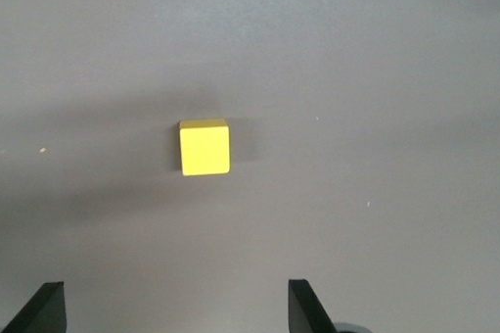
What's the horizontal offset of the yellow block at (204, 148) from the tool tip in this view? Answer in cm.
right 1.6
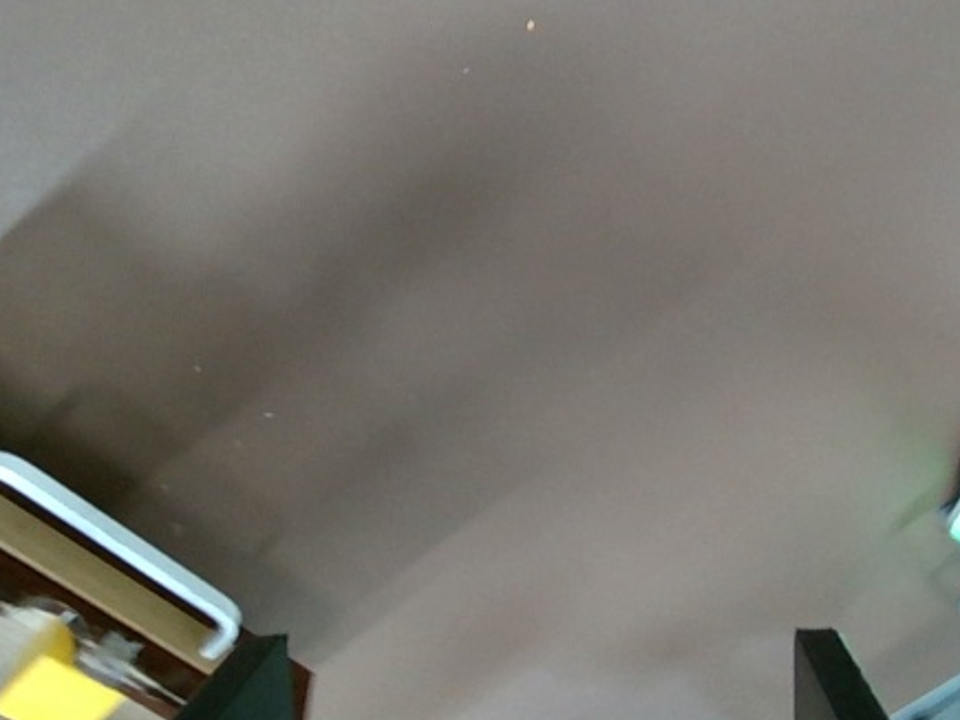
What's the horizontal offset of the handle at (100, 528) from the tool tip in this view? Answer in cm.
left 24.4
